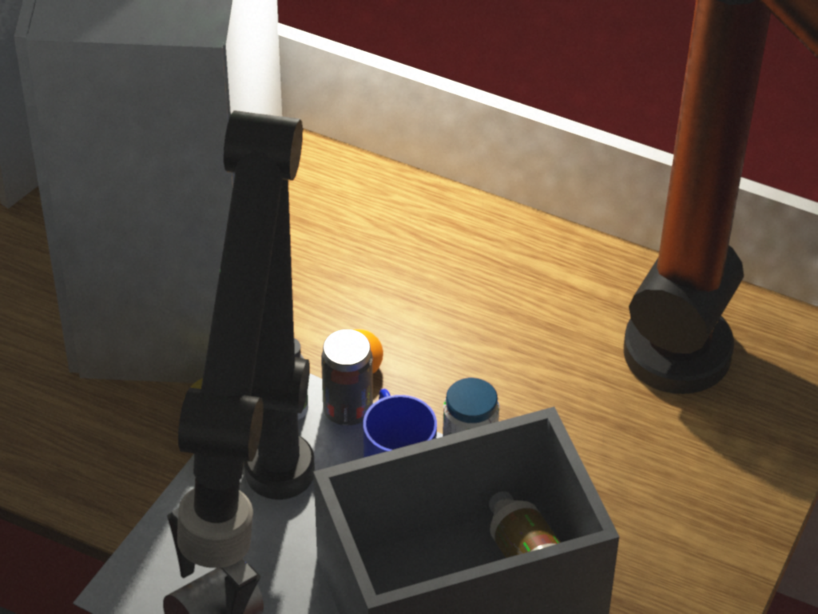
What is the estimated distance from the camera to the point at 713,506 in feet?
9.11

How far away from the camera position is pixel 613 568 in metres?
2.58

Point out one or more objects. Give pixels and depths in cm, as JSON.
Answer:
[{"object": "jar", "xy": [347, 377], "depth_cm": 277.6}]

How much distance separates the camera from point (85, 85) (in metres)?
2.52

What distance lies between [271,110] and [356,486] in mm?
644

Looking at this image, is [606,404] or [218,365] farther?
[606,404]

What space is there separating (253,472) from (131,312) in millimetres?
255

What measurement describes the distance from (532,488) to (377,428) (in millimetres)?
209

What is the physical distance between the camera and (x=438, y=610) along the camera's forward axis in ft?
8.27

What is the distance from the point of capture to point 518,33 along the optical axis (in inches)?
170.51

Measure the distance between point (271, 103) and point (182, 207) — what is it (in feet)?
1.36

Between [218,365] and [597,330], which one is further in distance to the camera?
[597,330]

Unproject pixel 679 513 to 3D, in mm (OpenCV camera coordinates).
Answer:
(334, 255, 2770)

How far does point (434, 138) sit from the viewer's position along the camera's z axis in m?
3.11

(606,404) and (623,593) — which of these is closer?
(623,593)

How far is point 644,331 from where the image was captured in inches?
112.19

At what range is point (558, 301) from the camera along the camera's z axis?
300.0 cm

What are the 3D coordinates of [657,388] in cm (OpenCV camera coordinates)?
(32.1, 10.5, 289.4)
